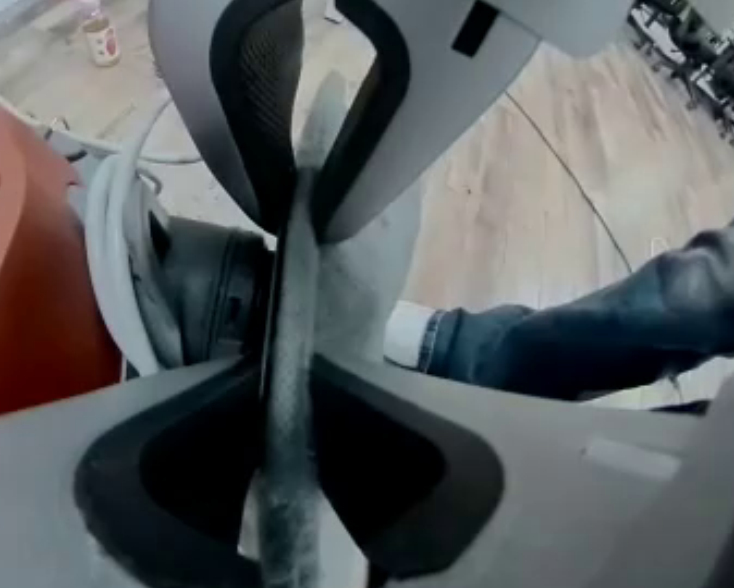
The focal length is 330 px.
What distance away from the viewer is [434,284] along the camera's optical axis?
0.609 metres

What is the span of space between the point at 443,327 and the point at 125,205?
485 millimetres

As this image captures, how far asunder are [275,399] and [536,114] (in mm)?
1153

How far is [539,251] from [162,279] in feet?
2.575

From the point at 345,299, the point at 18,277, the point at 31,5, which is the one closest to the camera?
the point at 18,277

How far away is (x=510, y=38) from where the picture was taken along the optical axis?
0.074m

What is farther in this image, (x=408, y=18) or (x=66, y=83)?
(x=66, y=83)

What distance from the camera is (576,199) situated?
2.774 feet

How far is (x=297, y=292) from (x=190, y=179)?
0.508 m

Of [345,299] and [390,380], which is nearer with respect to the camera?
[390,380]

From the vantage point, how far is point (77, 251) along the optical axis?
0.071m

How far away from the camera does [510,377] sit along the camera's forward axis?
45.3cm

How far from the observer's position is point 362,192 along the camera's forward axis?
0.382ft

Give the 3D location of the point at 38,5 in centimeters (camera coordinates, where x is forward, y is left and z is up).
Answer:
(38.0, 92.2, 78.1)

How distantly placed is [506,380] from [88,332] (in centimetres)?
47.4

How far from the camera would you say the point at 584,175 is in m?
0.903

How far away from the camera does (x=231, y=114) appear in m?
0.092

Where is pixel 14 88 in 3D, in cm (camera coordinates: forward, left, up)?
(35.1, 76.3, 40.3)

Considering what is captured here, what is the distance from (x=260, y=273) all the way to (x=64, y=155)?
13.7 centimetres

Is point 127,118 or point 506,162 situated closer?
point 127,118

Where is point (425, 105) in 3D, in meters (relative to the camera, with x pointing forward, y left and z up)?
(0.094, -0.021, 0.057)

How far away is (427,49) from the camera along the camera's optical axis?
0.079 meters

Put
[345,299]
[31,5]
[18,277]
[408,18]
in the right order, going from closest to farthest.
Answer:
[18,277], [408,18], [345,299], [31,5]
